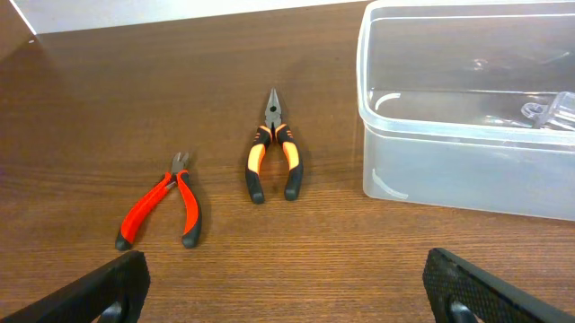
[INFO] EE-frame vertical error the container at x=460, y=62: up: 0.031 m
[INFO] distance, fingertips to the orange-and-black-handled pliers at x=176, y=178: 0.221 m
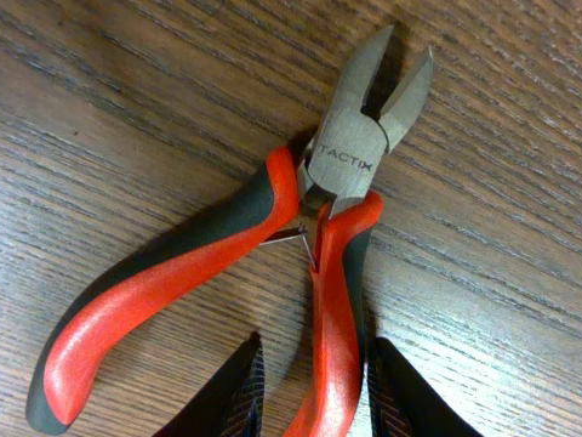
[INFO] EE-frame vertical error the orange-and-black-handled pliers: up: 0.027 m
